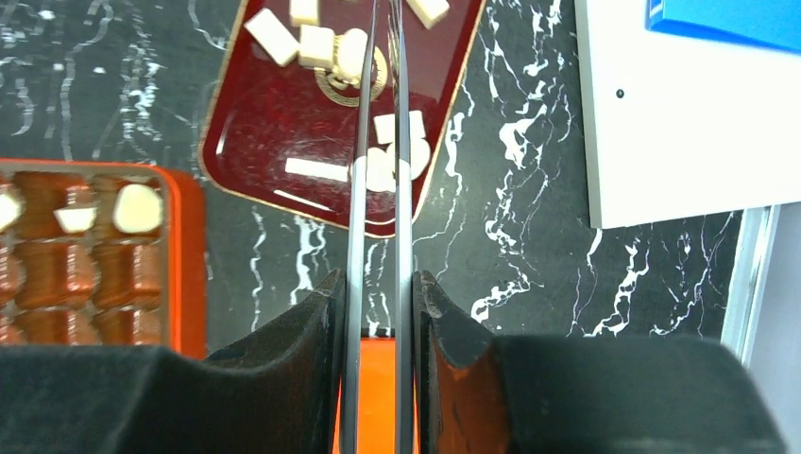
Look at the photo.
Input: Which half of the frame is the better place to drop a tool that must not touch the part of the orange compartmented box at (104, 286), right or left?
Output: Right
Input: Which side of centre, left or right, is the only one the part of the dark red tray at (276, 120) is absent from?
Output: Right
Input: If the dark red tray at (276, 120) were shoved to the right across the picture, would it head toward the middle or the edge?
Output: The middle
